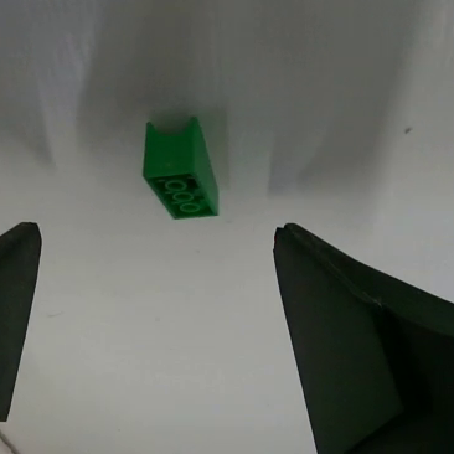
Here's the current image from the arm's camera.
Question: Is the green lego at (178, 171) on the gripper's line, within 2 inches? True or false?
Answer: True.

